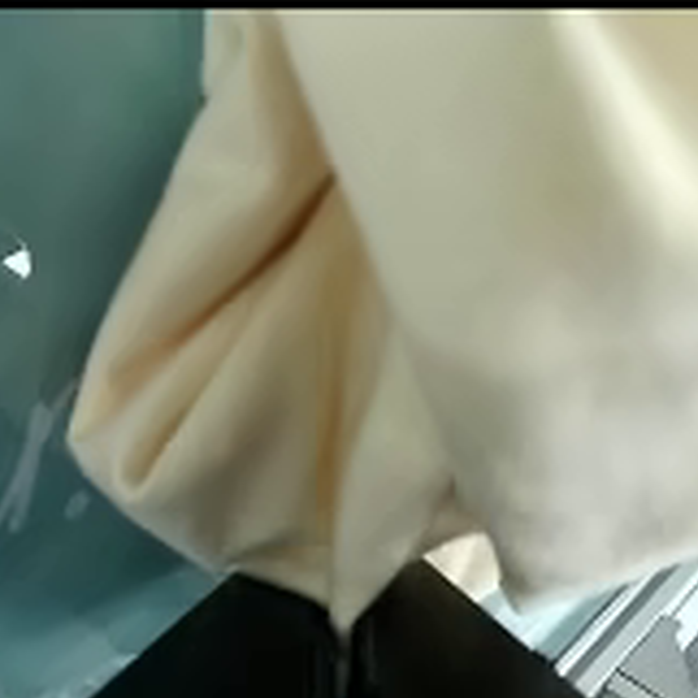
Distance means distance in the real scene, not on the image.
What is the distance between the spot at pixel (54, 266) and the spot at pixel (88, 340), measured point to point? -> 10 mm.
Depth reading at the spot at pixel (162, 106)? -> 107 mm.
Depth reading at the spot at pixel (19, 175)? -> 100 mm.
